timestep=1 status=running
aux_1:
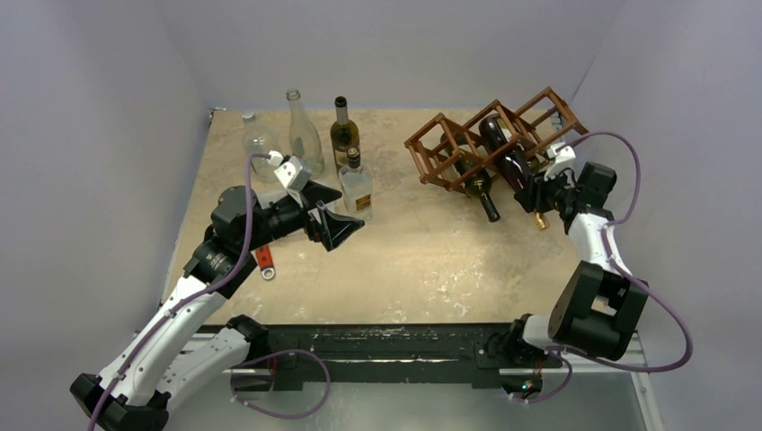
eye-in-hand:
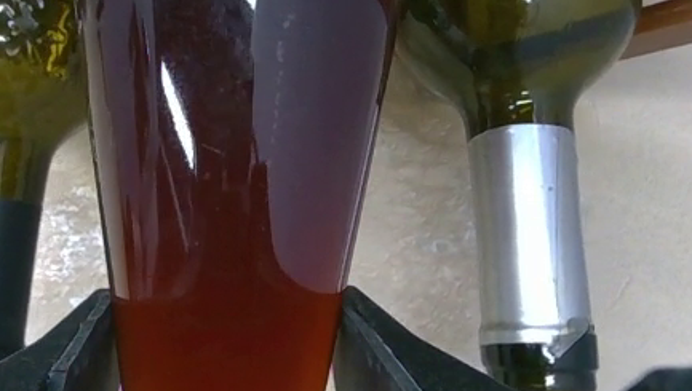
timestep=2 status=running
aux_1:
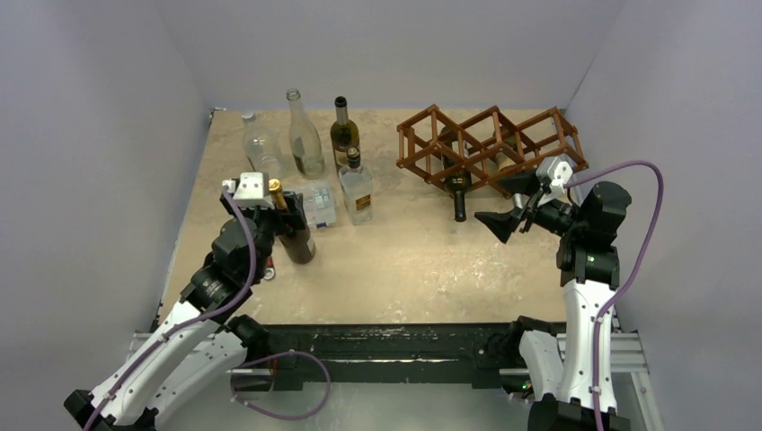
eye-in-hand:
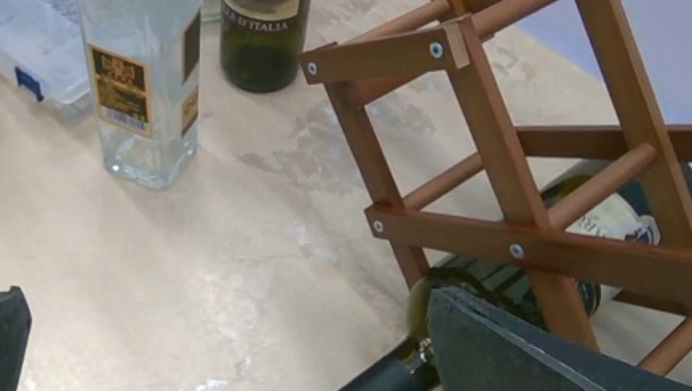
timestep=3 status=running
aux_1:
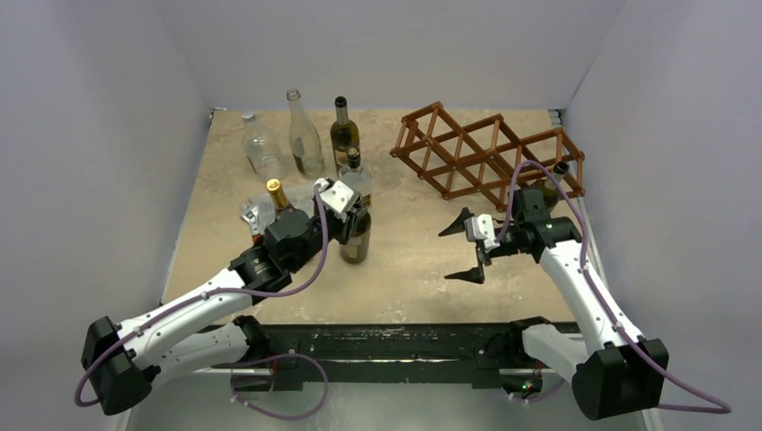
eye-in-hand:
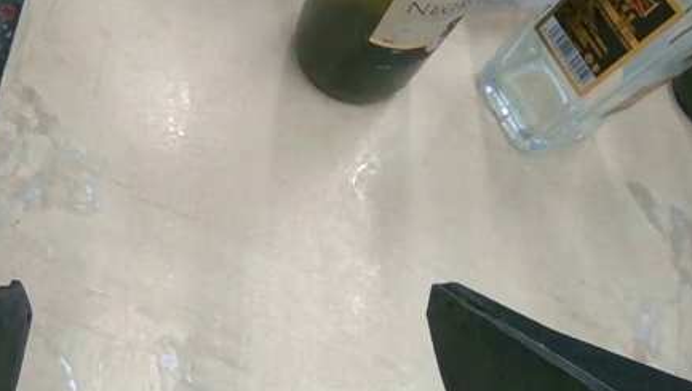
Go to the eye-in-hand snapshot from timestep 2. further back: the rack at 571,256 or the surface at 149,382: The surface at 149,382.
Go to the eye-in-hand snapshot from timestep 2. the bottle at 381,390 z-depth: 367 millimeters.
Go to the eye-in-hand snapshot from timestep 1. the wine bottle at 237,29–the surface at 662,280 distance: 232 millimeters.
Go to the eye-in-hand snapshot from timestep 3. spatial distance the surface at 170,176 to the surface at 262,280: 70 millimeters.
